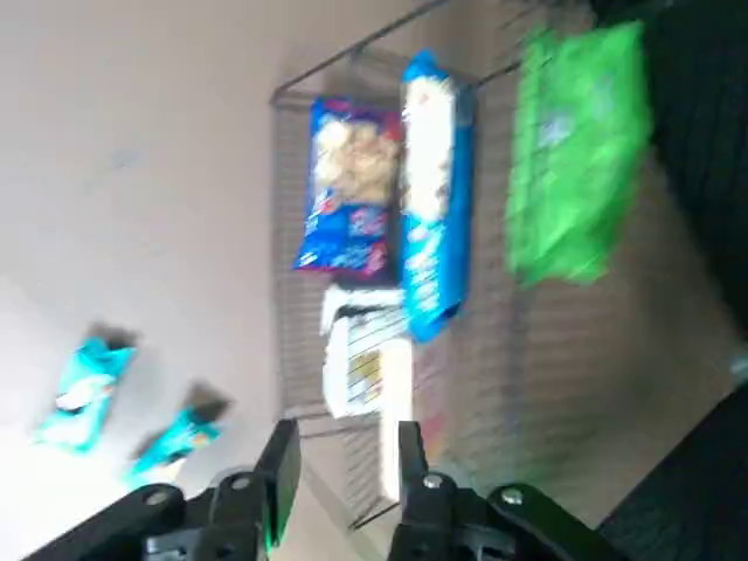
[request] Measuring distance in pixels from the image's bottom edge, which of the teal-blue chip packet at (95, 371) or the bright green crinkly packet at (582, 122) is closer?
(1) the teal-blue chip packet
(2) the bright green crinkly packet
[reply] (1)
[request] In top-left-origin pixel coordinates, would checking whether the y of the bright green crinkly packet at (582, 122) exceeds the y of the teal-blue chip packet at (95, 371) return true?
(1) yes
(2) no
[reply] (2)
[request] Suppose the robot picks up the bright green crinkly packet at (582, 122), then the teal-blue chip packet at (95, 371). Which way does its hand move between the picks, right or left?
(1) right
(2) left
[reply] (2)
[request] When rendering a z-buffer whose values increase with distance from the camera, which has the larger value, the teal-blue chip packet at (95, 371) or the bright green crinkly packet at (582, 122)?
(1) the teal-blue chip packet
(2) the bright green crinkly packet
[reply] (1)
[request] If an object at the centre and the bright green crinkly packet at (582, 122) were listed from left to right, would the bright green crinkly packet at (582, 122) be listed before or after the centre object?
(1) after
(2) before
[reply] (1)
